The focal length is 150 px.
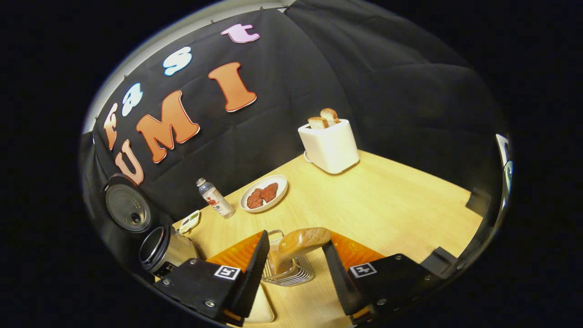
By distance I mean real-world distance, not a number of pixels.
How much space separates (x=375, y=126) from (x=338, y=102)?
246 millimetres

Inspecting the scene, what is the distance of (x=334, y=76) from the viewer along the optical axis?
624 mm

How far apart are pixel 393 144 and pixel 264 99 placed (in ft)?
2.231

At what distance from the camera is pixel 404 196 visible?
239 millimetres

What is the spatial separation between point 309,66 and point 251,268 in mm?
840

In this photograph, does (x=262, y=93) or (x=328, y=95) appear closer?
(x=262, y=93)

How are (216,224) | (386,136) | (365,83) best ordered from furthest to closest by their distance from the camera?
(386,136)
(365,83)
(216,224)

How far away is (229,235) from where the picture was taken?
1.280 ft

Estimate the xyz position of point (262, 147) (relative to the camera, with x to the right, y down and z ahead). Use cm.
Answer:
(-14.4, -10.5, 68.3)

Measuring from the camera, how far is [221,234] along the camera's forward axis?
1.339 ft

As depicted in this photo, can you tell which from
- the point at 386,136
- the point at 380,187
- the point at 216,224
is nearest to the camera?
the point at 380,187

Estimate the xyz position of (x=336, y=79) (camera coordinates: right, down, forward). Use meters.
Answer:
(0.236, -0.540, 0.631)

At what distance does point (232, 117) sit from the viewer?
594mm

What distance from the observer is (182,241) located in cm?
29.1

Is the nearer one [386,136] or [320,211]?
[320,211]

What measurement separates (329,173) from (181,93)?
790mm

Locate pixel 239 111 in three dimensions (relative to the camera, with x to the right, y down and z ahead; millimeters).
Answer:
(-241, -286, 594)

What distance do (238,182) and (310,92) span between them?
62.9cm

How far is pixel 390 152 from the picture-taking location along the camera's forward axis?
0.657 meters

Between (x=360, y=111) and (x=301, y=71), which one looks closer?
(x=301, y=71)

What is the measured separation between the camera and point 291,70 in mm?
570

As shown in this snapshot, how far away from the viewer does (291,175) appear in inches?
22.65

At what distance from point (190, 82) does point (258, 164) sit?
2.019 ft
